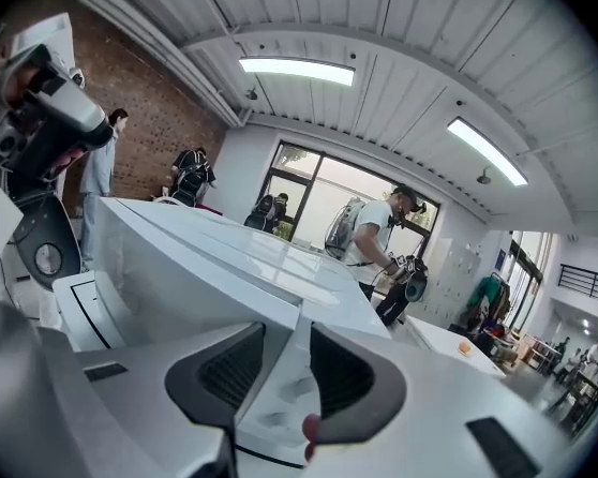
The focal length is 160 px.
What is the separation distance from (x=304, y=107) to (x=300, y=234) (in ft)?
7.611

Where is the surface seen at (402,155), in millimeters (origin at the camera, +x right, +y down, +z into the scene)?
(1908, -1524, 2547)

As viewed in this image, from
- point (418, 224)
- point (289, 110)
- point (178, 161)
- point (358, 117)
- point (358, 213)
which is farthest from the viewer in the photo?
point (418, 224)

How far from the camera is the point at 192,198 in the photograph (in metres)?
1.926

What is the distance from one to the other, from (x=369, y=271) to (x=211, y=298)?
3.750 feet

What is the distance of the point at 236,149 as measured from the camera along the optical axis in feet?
10.071

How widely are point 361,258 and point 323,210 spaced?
2.259 meters

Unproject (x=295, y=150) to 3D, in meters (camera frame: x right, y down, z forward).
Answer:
(-0.063, -1.867, 3.188)

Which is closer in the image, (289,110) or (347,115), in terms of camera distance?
(347,115)

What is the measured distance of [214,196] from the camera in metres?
3.178

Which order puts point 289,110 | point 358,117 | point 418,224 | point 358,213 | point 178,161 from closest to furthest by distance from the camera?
point 358,213
point 178,161
point 358,117
point 289,110
point 418,224

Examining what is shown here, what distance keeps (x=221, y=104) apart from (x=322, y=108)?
1.670m

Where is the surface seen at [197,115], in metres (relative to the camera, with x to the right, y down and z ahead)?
(-1.719, -2.181, 2.119)

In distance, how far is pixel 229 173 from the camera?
123.00 inches

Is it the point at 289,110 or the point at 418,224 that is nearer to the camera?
the point at 289,110

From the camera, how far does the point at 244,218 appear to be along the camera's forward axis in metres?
3.173

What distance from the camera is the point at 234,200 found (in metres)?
3.162

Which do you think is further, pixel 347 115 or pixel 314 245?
pixel 314 245

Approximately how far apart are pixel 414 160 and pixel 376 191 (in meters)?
0.929

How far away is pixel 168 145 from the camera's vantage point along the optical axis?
189.6 centimetres

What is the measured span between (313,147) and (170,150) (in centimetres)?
261.0

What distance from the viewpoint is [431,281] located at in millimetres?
2400

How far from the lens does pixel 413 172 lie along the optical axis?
256.5 centimetres
